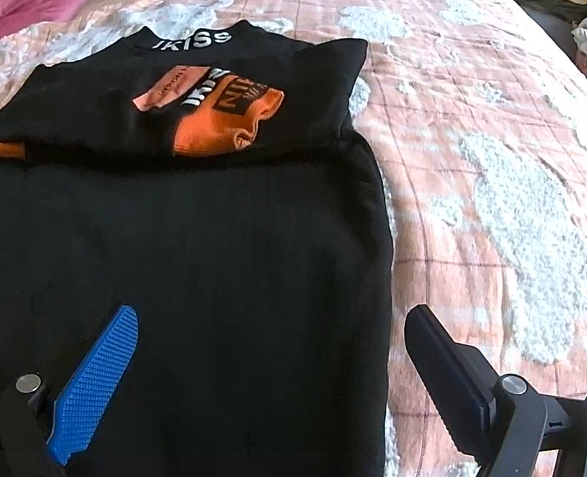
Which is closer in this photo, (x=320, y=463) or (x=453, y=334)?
(x=320, y=463)

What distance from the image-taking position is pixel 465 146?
243 mm

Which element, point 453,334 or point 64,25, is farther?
point 64,25

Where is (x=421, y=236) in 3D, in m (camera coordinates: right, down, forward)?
(0.070, 0.000, 0.189)

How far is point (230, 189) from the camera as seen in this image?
21.9 centimetres

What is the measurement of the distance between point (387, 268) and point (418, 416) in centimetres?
7.2

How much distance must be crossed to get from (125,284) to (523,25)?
631 millimetres

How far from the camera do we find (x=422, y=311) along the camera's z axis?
0.105 metres

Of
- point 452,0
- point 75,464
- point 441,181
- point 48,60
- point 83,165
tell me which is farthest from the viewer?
point 452,0

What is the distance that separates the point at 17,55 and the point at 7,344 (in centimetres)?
60.7

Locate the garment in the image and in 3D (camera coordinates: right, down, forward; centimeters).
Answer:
[168,265], at (-6.6, 1.5, 18.6)

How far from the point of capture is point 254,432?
13.6 cm

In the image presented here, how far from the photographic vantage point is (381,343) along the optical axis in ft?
0.488

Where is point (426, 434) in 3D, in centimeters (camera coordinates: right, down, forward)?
(5.9, 8.6, 13.5)

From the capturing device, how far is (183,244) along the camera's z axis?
19.4 centimetres

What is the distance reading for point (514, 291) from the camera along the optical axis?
170 millimetres

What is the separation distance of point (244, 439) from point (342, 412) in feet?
0.138

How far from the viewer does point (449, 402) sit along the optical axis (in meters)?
0.081
